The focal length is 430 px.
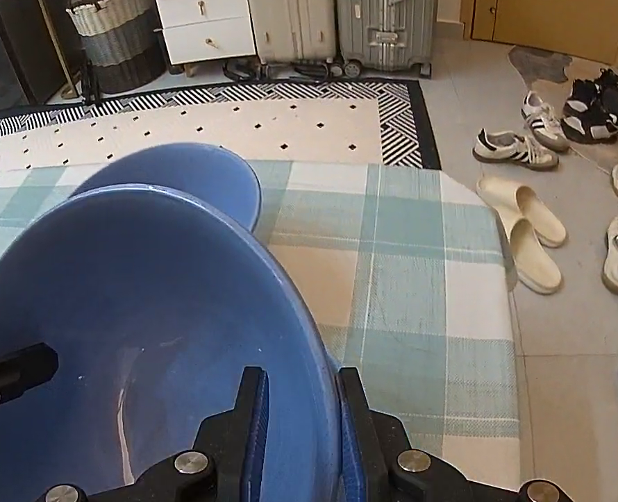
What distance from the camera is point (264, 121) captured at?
55.88 inches

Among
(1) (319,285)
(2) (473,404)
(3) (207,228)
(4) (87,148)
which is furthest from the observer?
(4) (87,148)

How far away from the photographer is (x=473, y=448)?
0.871 ft

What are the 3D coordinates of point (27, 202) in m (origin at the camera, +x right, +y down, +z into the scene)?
(-0.383, -0.072, 0.489)

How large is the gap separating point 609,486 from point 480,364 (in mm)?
655

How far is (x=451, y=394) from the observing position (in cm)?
29.6

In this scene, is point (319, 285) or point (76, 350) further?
point (319, 285)

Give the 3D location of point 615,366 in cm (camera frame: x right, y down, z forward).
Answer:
(69.4, 24.6, 75.3)

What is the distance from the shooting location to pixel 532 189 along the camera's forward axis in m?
1.040

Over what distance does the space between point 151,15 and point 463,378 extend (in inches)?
77.56

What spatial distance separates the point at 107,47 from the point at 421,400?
1.897 metres

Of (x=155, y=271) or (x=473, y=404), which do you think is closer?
(x=155, y=271)

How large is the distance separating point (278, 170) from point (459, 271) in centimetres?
22.8

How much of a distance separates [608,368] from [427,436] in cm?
76.3

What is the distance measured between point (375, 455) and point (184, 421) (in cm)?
12.2

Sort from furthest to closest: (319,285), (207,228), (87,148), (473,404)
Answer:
(87,148) > (319,285) > (473,404) > (207,228)

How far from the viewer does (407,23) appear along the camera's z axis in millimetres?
1405

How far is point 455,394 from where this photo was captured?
295 millimetres

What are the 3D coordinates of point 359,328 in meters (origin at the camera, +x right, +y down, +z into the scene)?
(0.041, 0.062, 0.339)

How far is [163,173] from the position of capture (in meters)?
0.368

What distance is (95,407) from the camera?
177 millimetres

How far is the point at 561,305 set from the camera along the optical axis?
2.855 ft

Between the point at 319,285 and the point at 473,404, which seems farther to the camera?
the point at 319,285
